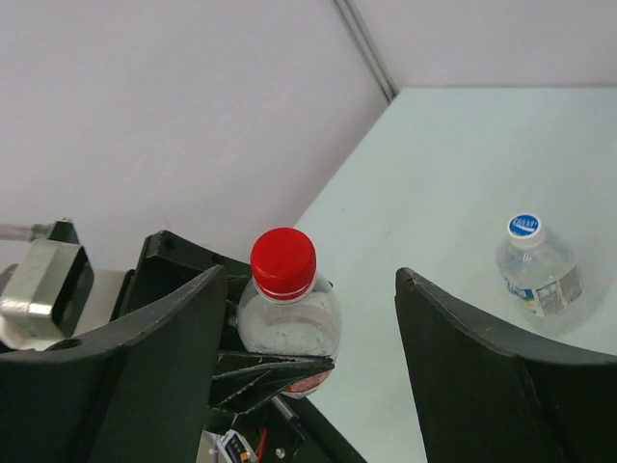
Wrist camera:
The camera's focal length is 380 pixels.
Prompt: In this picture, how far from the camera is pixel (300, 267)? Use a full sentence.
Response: The picture puts pixel (300, 267) at a depth of 17.1 cm.

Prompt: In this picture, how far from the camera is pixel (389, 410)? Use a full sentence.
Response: The picture puts pixel (389, 410) at a depth of 51.7 cm.

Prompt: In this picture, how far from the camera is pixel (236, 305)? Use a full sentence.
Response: The picture puts pixel (236, 305) at a depth of 24.9 cm.

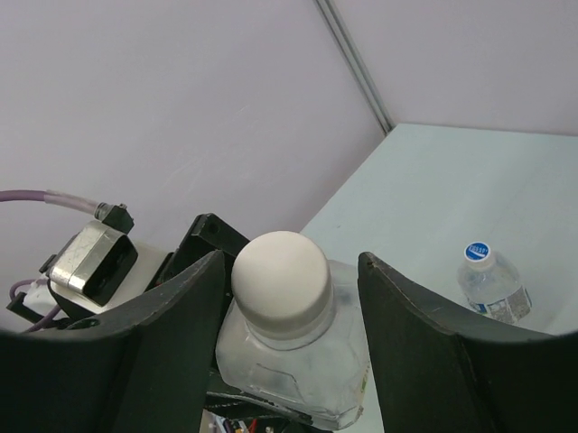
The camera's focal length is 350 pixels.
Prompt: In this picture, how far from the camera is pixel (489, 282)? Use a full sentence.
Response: The picture puts pixel (489, 282) at a depth of 41.4 cm.

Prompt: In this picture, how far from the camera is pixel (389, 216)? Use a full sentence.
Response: The picture puts pixel (389, 216) at a depth of 80.7 cm.

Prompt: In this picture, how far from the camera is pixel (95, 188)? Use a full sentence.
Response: The picture puts pixel (95, 188) at a depth of 72.4 cm.

